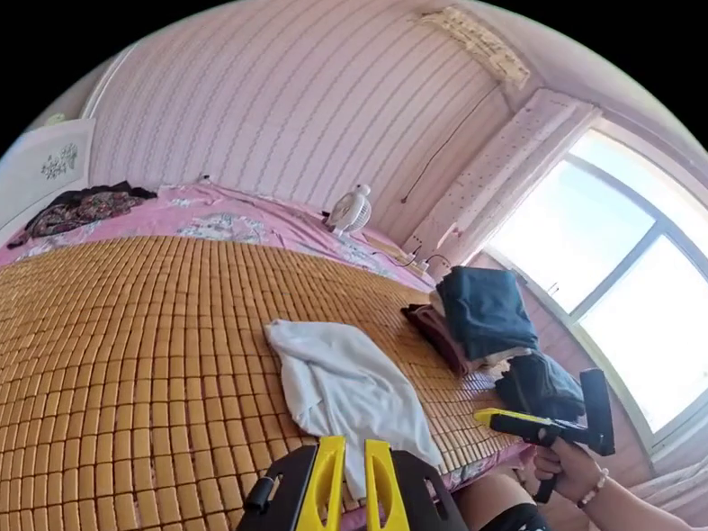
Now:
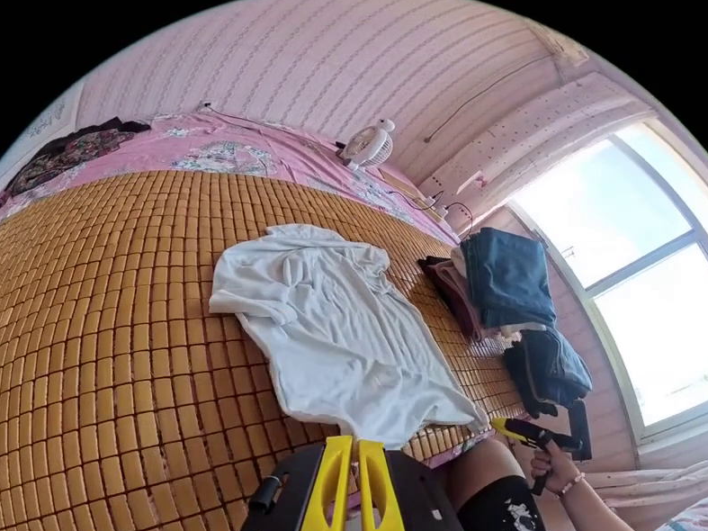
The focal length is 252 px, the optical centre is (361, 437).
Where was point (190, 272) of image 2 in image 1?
[191, 320]
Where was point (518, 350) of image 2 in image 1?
[509, 379]
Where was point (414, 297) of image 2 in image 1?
[398, 340]
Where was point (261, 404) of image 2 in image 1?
[248, 428]
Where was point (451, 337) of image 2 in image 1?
[438, 373]
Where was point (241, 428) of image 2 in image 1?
[228, 448]
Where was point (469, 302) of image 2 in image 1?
[451, 339]
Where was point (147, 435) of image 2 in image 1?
[140, 447]
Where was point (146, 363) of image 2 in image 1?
[147, 389]
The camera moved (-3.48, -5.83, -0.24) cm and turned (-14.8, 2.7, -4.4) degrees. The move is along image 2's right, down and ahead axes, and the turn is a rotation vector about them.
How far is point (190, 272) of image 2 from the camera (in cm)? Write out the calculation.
Match in image 1: (191, 320)
Lens distortion: too large to triangulate
Depth ≈ 26.2 cm
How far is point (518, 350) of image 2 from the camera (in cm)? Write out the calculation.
Match in image 1: (509, 379)
Lens distortion: too large to triangulate
Depth ≈ 68.3 cm
